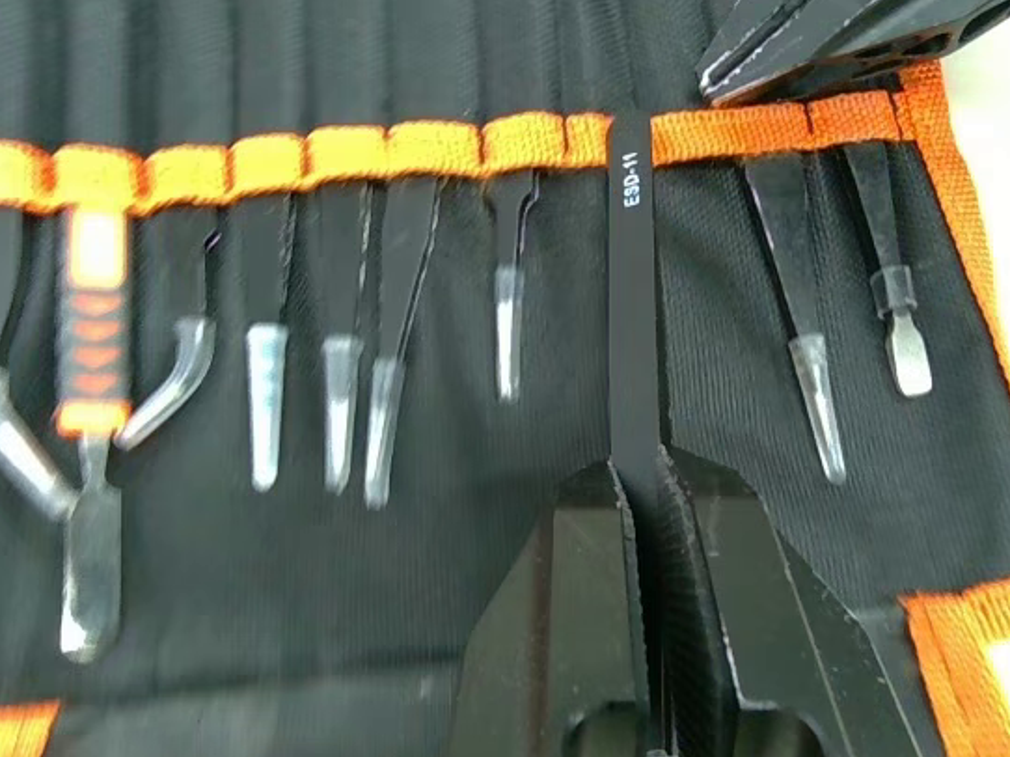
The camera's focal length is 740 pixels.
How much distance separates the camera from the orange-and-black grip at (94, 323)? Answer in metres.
That's 0.124 metres.
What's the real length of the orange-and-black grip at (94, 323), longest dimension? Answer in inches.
1.6 inches or so.
